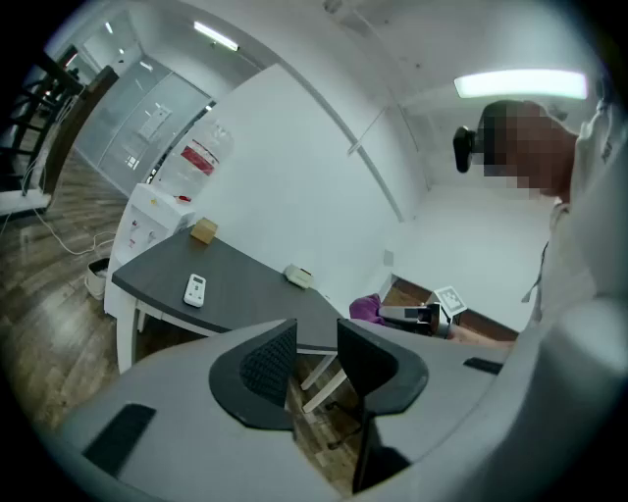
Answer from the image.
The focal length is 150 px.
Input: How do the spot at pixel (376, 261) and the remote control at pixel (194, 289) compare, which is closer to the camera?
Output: the remote control at pixel (194, 289)
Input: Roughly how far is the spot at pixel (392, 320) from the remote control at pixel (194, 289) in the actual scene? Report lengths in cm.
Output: 47.2 centimeters
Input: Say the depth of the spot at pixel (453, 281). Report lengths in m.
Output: 1.287 meters
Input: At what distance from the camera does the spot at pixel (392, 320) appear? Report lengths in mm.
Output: 237 millimeters
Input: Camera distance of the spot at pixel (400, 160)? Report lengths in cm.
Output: 155.0 centimeters
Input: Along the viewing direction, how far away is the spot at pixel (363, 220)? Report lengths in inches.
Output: 60.5 inches
